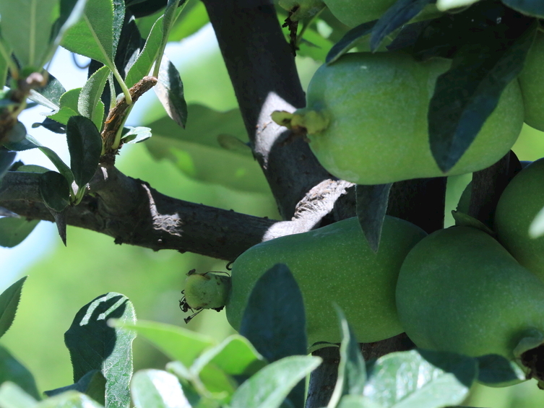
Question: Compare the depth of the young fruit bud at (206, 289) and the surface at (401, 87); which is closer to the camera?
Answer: the surface at (401, 87)

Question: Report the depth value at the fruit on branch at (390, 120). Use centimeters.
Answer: 41.6 cm

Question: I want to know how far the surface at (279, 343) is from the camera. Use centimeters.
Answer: 41.5 cm

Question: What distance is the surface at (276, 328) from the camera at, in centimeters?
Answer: 41.8 cm

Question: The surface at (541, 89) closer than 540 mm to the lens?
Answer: yes

